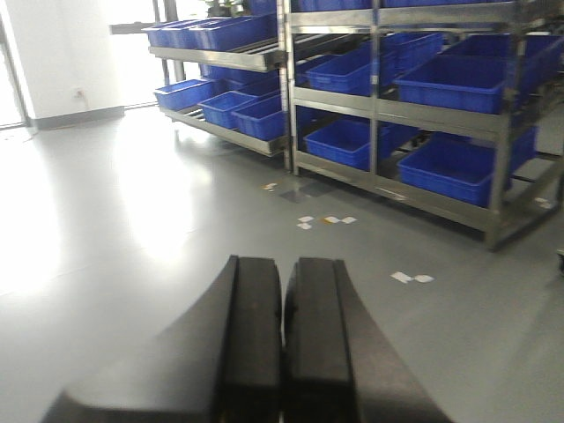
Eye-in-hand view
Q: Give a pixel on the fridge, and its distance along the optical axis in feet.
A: The camera can't see the fridge from here.
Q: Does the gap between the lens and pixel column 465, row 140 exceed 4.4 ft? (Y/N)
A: Y
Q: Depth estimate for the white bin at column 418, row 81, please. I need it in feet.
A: This photo doesn't show any white bin.
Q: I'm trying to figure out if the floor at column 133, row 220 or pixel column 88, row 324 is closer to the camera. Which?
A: Pixel column 88, row 324
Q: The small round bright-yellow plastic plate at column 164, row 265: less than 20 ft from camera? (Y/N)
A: No small round bright-yellow plastic plate in view, so I can't say.
